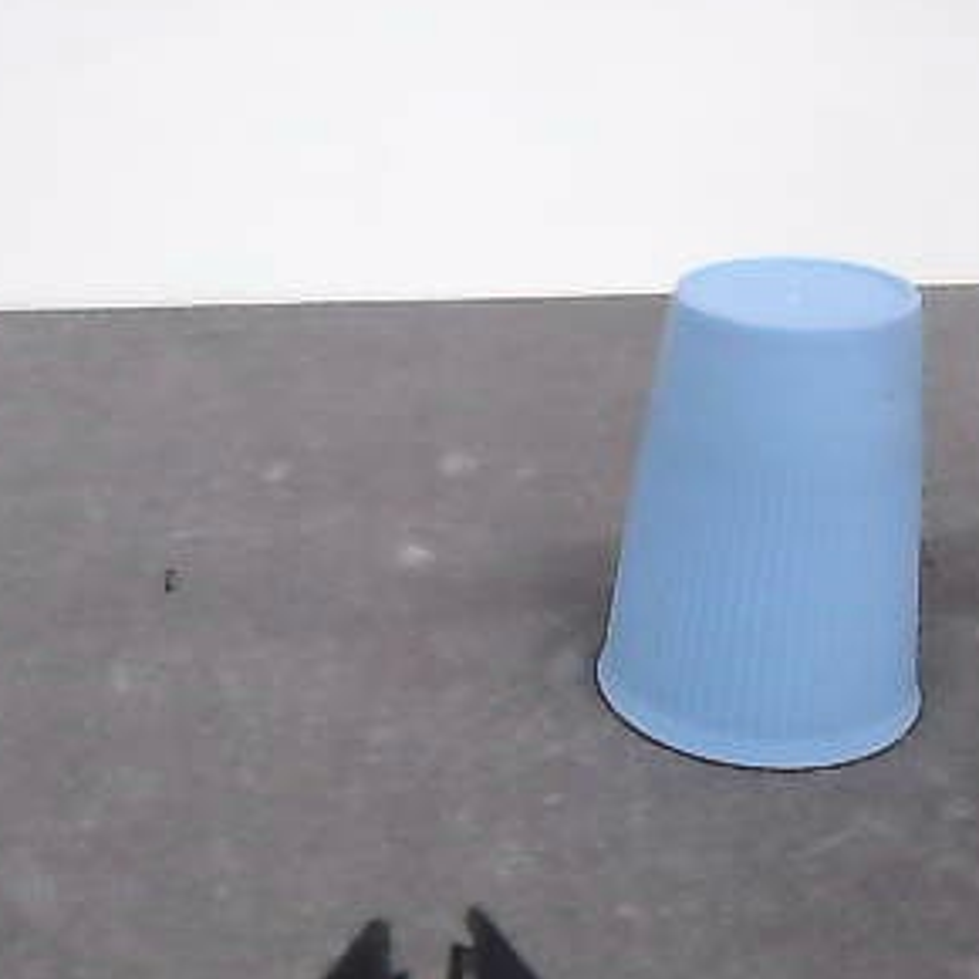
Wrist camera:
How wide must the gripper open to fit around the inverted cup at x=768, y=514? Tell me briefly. Around 71 millimeters, I'd say.
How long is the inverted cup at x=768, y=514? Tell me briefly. 126 millimeters end to end.
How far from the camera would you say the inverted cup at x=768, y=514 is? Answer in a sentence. It's 358 millimeters away.
